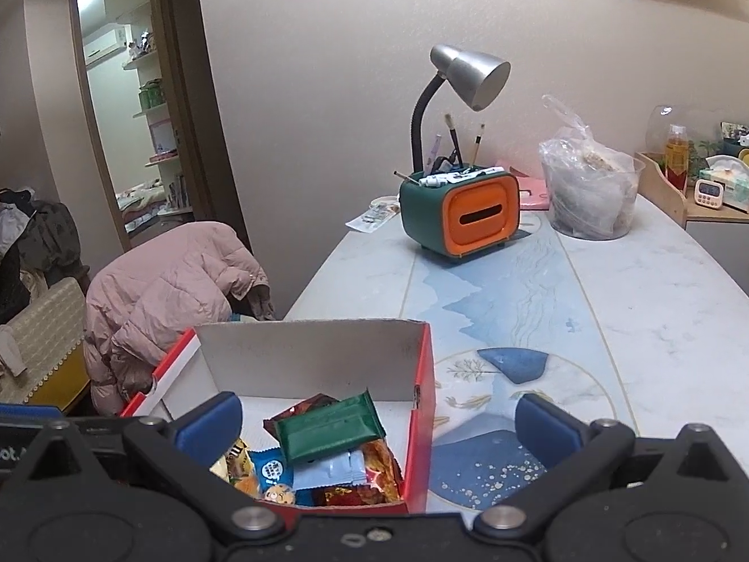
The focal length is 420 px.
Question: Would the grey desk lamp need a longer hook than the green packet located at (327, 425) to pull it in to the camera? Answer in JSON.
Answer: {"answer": "yes"}

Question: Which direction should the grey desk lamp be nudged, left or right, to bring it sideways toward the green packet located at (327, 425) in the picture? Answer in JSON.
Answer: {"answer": "left"}

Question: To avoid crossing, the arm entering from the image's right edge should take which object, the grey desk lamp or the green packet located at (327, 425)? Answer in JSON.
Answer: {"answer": "the grey desk lamp"}

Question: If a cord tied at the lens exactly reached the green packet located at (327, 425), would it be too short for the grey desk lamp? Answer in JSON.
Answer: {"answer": "yes"}

